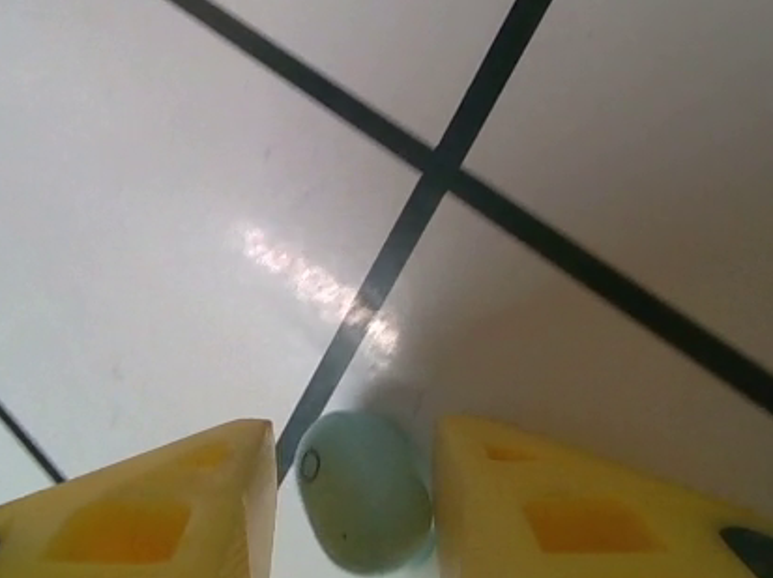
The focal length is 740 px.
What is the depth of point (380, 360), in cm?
10.3
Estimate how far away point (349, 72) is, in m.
0.099
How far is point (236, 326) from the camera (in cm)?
11.7
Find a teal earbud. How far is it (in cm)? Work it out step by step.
Pixel: (364, 492)
Edges: (342, 409), (390, 573)
Span in pixels = √((390 − 342)² + (573 − 409)²) = 171 px
Actual span ≈ 2.1 cm
Depth = focal length × actual span / span in pixels = 740 × 2.1 / 171 = 9.1 cm
